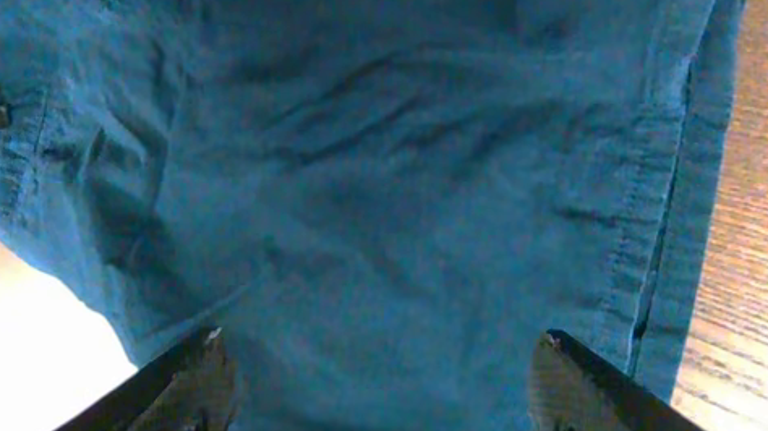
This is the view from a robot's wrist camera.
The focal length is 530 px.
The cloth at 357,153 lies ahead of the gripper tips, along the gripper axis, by 15.8 centimeters.
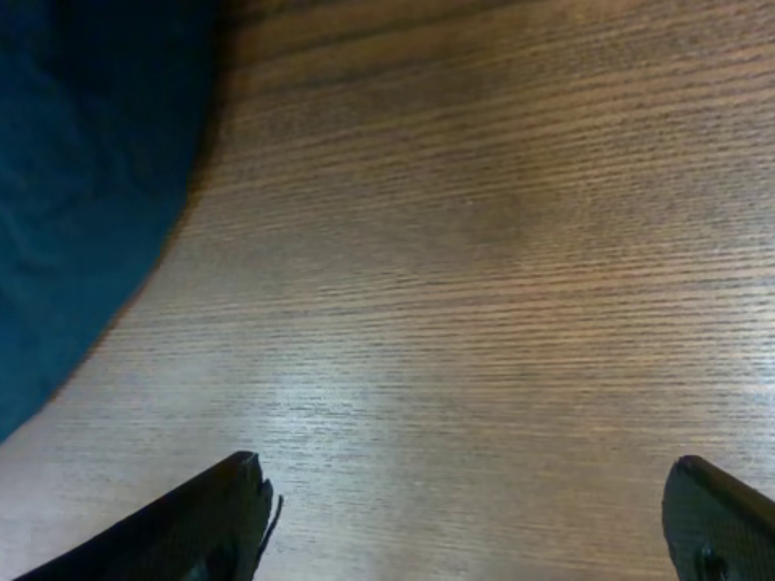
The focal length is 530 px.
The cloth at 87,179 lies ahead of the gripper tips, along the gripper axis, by 8.9 centimeters.
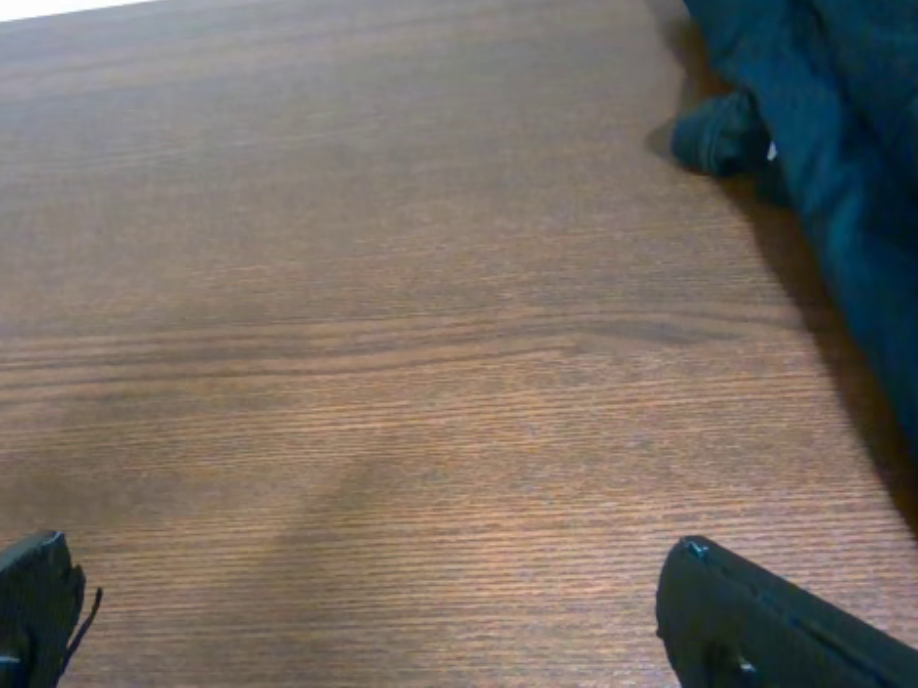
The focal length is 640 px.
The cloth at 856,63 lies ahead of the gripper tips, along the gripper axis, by 22.8 centimeters.
